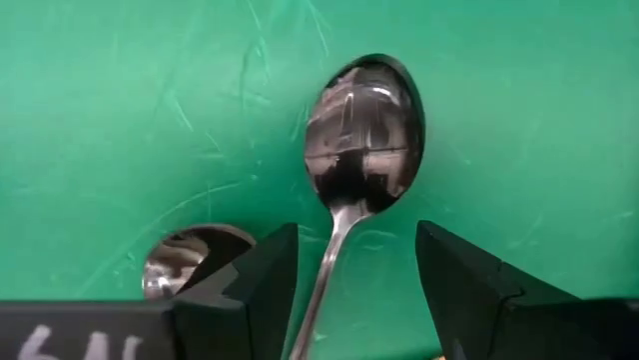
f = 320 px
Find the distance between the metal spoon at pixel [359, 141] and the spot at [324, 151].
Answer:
approximately 0.012 metres
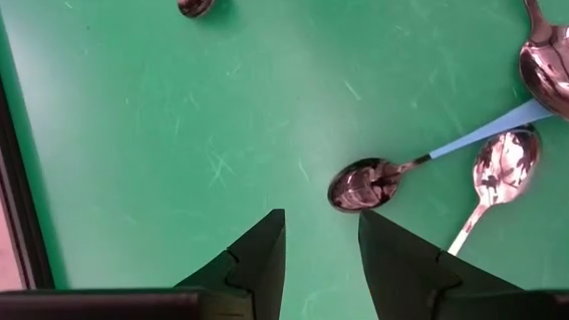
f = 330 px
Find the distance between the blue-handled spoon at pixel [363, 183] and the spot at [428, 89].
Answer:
approximately 0.073 metres
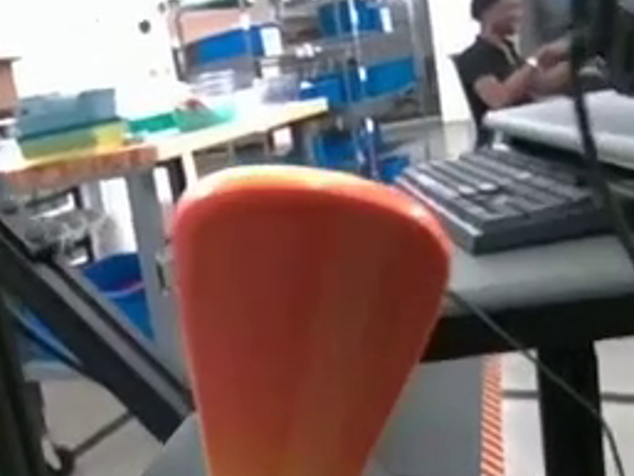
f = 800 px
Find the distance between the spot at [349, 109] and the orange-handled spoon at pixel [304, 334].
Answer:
approximately 5.250 metres
